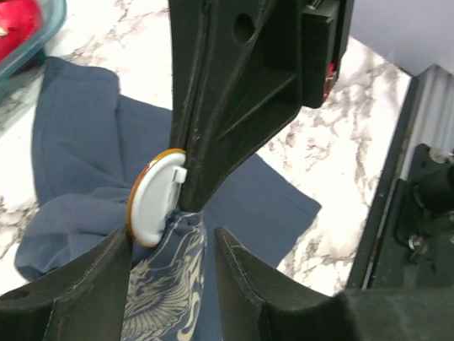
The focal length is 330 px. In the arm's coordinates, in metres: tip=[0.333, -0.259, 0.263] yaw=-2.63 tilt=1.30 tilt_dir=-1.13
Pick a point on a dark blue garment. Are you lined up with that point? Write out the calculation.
Dark blue garment: at (95, 135)
Spot straight below the gripper: (172, 233)
Error right in the image ≈ -0.055 m
Error up in the image ≈ 0.186 m
Image right, in the arm's axes = (cos(yaw), sin(yaw)) = (cos(-2.63), sin(-2.63)) = (-0.872, -0.490)
Image up, in the arm's axes = (-sin(yaw), cos(yaw)) = (0.490, -0.872)
Move = error right × image right + error up × image up = -0.055 × (-0.872, -0.490) + 0.186 × (0.490, -0.872) = (0.139, -0.135) m
Goal = tip + move = (0.333, -0.259) + (0.139, -0.135) = (0.472, -0.394) m
Length of the move = √(0.139² + (-0.135)²) = 0.194 m
Lined up (within 0.02 m)? 0.194 ≥ 0.02, so no
